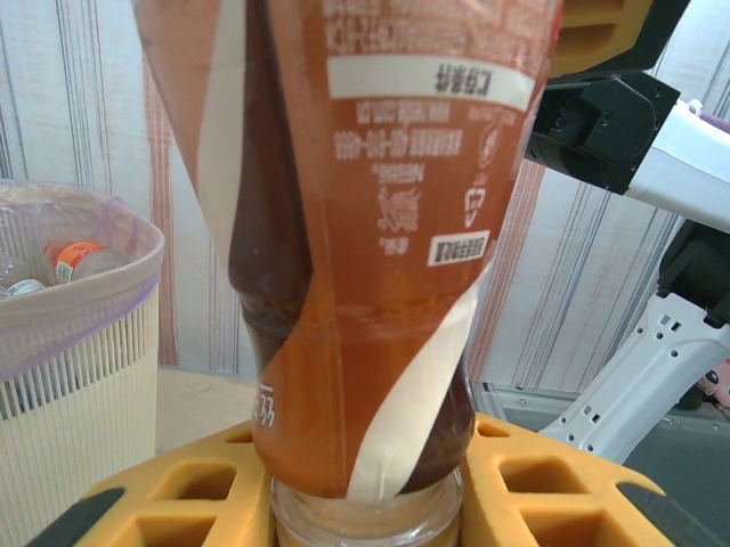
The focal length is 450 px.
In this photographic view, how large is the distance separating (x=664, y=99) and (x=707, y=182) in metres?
0.082

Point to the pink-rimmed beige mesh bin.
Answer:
[80,377]

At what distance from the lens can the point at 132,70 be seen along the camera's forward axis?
1.904 ft

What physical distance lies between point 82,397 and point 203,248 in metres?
0.348

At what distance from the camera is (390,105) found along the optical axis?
4.3 cm

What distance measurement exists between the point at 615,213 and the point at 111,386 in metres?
0.676

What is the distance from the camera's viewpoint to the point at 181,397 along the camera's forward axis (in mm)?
641

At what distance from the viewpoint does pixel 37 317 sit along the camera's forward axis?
30.1cm

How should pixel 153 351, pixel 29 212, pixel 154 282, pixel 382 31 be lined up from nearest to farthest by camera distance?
pixel 382 31 → pixel 154 282 → pixel 153 351 → pixel 29 212

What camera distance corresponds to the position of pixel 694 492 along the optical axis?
61.7 cm

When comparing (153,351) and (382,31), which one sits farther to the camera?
(153,351)

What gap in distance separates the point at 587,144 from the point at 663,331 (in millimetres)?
239

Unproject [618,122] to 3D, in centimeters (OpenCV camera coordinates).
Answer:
(12.6, -7.2, 21.5)

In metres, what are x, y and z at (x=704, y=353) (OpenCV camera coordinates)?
(0.277, 0.067, 0.354)

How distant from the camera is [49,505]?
1.256 ft

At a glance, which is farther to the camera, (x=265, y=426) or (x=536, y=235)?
(x=536, y=235)

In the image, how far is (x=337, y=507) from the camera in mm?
63

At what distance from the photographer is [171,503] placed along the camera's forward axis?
6.0cm
